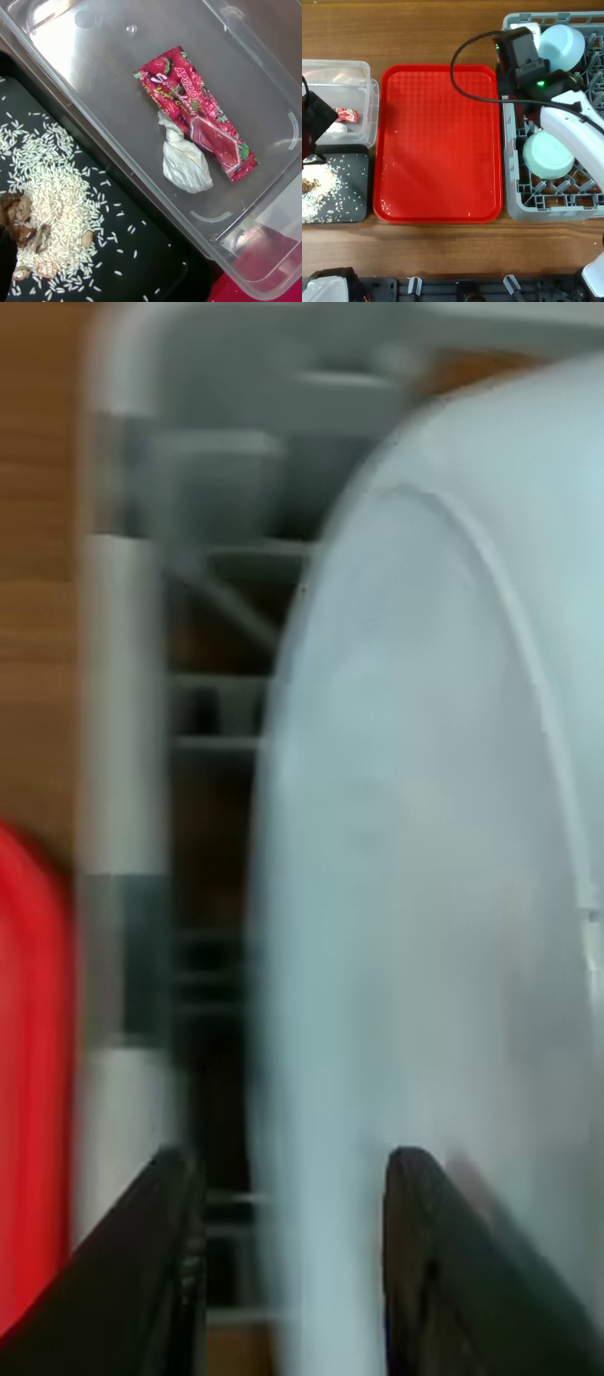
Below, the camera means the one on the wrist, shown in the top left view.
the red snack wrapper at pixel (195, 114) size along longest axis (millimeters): 134
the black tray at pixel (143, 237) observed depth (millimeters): 276
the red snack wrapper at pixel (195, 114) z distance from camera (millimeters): 276
